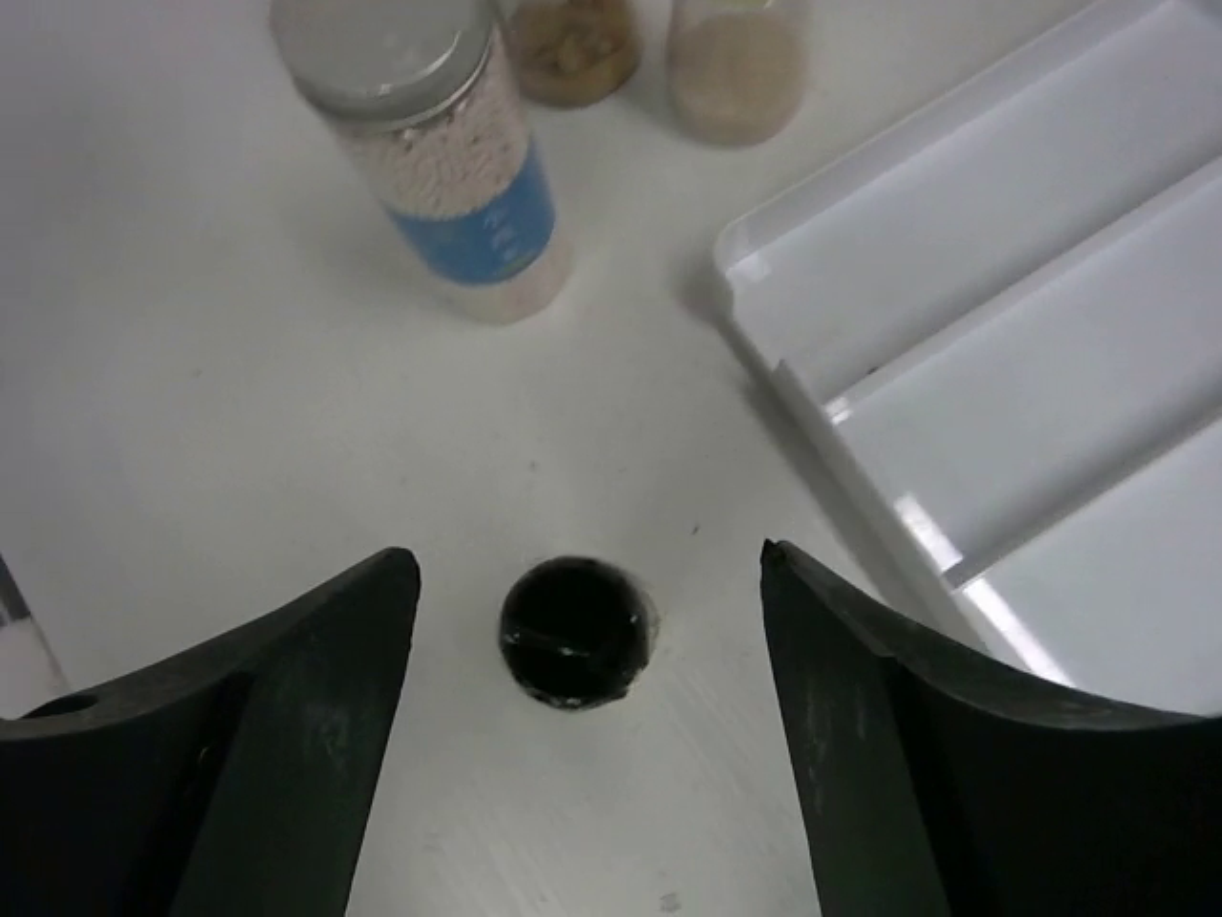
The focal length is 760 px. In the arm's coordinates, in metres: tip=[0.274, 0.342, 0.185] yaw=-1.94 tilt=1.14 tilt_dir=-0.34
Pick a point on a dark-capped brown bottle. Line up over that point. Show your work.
Dark-capped brown bottle: at (579, 627)
Where the gripper would land: (610, 588)
Error right in the picture ≈ -0.009 m
Error up in the picture ≈ -0.010 m
Picture right, in the arm's axes = (cos(yaw), sin(yaw)) = (cos(-1.94), sin(-1.94)) = (-0.361, -0.933)
Picture up, in the arm's axes = (-sin(yaw), cos(yaw)) = (0.933, -0.361)
Move = error right × picture right + error up × picture up = -0.009 × (-0.361, -0.933) + (-0.010) × (0.933, -0.361) = (-0.006, 0.012) m
Goal = tip + move = (0.274, 0.342) + (-0.006, 0.012) = (0.268, 0.354) m
Length of the move = √((-0.006)² + 0.012²) = 0.013 m
Lined up before the move (within 0.02 m)? 0.013 < 0.02, so yes
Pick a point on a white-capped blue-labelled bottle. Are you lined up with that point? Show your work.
White-capped blue-labelled bottle: at (449, 163)
Where the gripper would land: (610, 588)
Error right in the picture ≈ -0.046 m
Error up in the picture ≈ 0.123 m
Picture right, in the arm's axes = (cos(yaw), sin(yaw)) = (cos(-1.94), sin(-1.94)) = (-0.361, -0.933)
Picture up, in the arm's axes = (-sin(yaw), cos(yaw)) = (0.933, -0.361)
Move = error right × picture right + error up × picture up = -0.046 × (-0.361, -0.933) + 0.123 × (0.933, -0.361) = (0.131, -0.001) m
Goal = tip + move = (0.274, 0.342) + (0.131, -0.001) = (0.405, 0.341) m
Length of the move = √(0.131² + (-0.001)²) = 0.131 m
Lined up (within 0.02 m)? 0.131 ≥ 0.02, so no
